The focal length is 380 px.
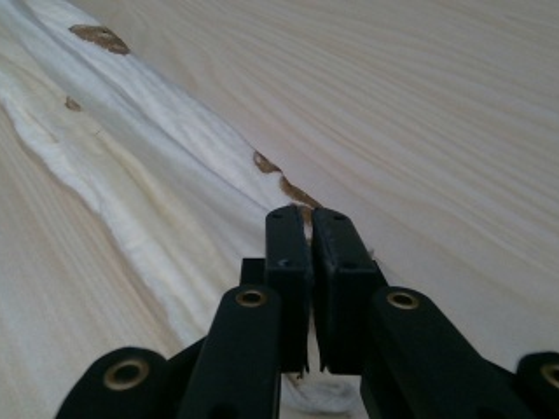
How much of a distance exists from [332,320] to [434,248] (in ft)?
0.31

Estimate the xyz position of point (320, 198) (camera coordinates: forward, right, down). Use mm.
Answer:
(171, 18, -5)

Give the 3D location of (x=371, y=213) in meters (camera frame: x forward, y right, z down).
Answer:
(0.165, 0.039, 0.002)

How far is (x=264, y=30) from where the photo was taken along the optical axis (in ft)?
0.81

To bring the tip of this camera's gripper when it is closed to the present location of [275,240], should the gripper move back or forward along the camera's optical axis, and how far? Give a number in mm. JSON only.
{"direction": "back", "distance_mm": 27}

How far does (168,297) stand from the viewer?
132mm

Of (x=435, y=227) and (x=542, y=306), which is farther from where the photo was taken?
(x=435, y=227)

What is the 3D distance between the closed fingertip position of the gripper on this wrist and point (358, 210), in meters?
0.06

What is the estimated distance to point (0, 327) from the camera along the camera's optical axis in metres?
0.14

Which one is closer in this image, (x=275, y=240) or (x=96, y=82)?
(x=275, y=240)

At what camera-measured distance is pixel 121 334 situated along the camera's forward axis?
5.39 inches

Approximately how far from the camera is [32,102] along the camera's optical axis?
0.21 metres

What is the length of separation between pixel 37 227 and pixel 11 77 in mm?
113

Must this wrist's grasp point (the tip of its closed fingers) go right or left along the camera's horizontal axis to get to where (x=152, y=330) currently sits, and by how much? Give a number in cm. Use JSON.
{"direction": "left", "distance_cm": 4.9}

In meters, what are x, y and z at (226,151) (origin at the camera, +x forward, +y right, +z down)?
(0.172, -0.024, -0.027)

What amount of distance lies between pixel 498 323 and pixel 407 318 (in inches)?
3.70

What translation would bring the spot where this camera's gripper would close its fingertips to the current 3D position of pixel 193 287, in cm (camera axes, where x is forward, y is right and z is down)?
(2.1, -3.6, 2.1)

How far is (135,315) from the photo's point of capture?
0.14 meters

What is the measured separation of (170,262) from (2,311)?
69 mm

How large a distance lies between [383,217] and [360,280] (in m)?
0.10

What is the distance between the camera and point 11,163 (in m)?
0.19

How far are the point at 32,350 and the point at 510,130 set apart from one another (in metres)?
0.23

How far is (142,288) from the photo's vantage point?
0.469 ft

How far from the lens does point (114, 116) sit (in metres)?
0.19

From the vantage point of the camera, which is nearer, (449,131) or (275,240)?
(275,240)

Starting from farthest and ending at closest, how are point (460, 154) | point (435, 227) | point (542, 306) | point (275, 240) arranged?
1. point (460, 154)
2. point (435, 227)
3. point (542, 306)
4. point (275, 240)

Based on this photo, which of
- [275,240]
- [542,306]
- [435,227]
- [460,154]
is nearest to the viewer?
[275,240]
